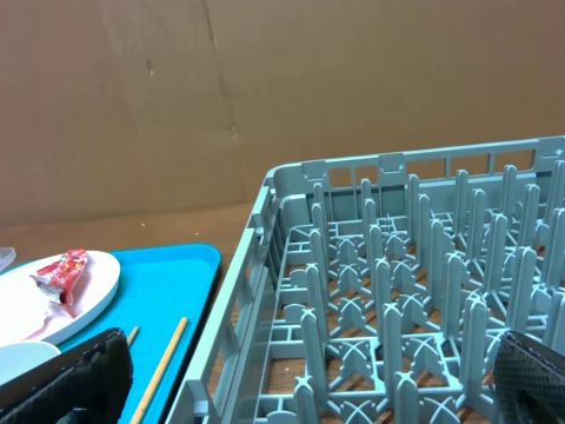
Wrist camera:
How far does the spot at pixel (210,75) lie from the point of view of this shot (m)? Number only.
0.575
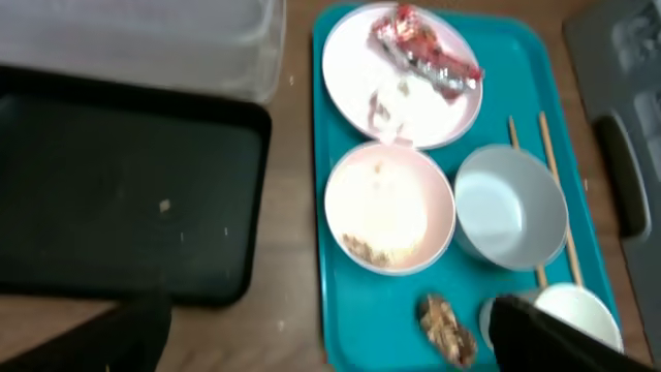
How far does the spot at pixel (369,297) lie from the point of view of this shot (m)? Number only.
0.318
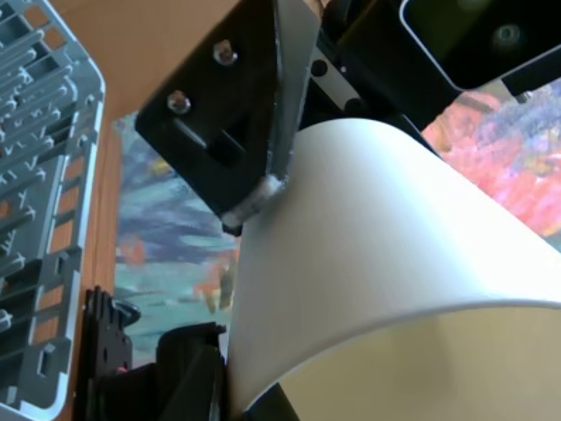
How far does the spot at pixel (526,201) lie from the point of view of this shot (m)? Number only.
1.313
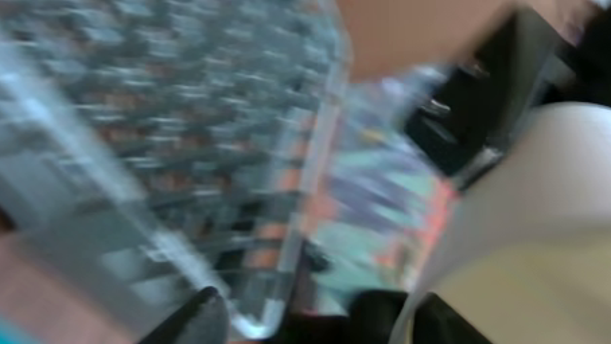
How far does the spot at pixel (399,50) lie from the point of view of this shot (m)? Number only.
0.850
